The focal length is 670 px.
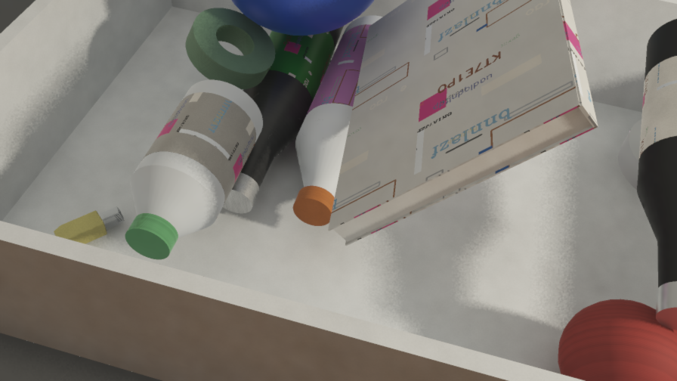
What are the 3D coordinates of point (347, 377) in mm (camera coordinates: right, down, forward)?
(5, 102, 364)

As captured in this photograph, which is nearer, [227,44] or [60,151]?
[60,151]

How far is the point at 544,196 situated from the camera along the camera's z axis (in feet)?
1.86

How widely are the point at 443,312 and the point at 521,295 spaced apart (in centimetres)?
6.3

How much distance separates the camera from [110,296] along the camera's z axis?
1.209ft

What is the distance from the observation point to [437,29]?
1.571ft

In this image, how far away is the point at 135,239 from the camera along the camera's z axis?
1.376 ft

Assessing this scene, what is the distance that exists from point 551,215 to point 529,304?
93 millimetres

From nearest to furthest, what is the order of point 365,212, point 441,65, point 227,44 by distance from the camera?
point 365,212 → point 441,65 → point 227,44

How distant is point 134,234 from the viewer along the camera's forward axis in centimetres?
41.6

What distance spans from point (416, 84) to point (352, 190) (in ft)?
0.29

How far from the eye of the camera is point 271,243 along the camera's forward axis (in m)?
0.51

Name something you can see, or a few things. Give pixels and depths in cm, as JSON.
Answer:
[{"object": "book", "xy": [456, 103], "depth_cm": 39.6}, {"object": "bottle", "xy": [192, 166], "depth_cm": 42.9}, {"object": "plug", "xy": [90, 226], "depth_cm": 49.2}]

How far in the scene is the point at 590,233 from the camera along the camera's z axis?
0.54m

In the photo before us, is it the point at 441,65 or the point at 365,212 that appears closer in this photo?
the point at 365,212

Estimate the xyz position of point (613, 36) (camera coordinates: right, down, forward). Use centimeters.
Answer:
(24.8, -13.9, 60.1)

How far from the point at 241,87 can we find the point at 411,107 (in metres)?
0.16

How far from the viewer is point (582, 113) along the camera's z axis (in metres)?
0.32
